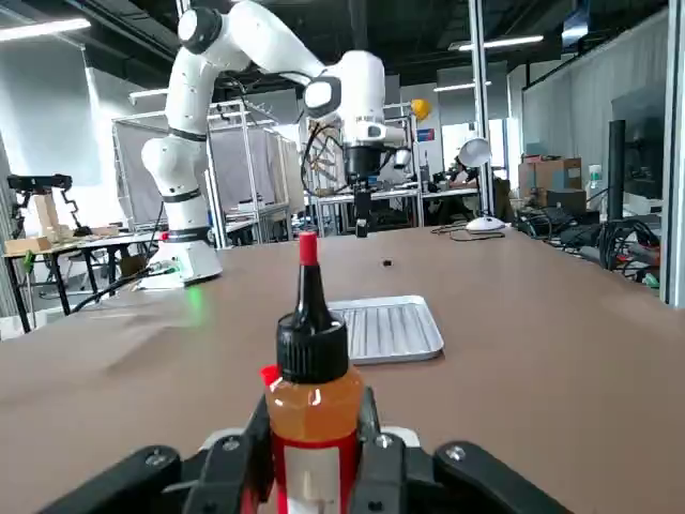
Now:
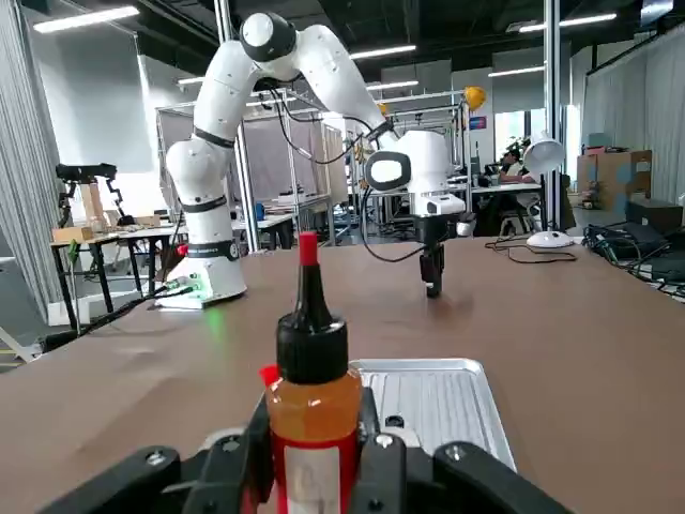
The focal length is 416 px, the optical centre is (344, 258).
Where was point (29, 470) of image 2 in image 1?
[69, 383]
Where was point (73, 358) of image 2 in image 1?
[73, 325]
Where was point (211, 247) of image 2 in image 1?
[190, 232]
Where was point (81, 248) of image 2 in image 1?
[37, 260]
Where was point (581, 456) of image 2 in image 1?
[489, 337]
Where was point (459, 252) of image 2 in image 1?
[409, 237]
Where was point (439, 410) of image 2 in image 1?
[391, 324]
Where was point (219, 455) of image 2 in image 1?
on the gripper
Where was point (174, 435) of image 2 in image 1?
[184, 356]
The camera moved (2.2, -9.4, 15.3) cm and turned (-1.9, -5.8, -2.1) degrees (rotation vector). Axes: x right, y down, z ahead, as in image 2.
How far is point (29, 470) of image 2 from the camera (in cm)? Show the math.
In image 1: (69, 383)
Lens distortion: small
Without the rotation = (69, 383) rotated by (1.9, 5.8, 2.1) degrees = (124, 353)
Disparity in y = 353 − 470 = -117 px
Pixels from centre = 353 − 258 = 95 px
Depth = (focal length × move down − pixels from centre × move ahead) ÷ disparity = (416 × (-9.4) − 95 × 15.3) ÷ (-117) = (-3910.4 − 1453.5) ÷ (-117) = -5363.9 ÷ (-117) = 45.8 cm
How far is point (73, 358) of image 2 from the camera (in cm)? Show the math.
In image 1: (73, 325)
Lens distortion: small
Without the rotation = (73, 325) rotated by (1.9, 5.8, 2.1) degrees = (129, 299)
Disparity in y = 299 − 358 = -59 px
Pixels from centre = 299 − 258 = 41 px
Depth = (focal length × move down − pixels from centre × move ahead) ÷ disparity = (416 × (-9.4) − 41 × 15.3) ÷ (-59) = (-3910.4 − 627.3) ÷ (-59) = -4537.7 ÷ (-59) = 76.9 cm
